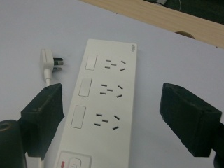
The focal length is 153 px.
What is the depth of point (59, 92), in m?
0.091
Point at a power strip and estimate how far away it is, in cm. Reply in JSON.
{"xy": [106, 105], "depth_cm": 20.5}
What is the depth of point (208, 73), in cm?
24.8
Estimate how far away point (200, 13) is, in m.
1.035
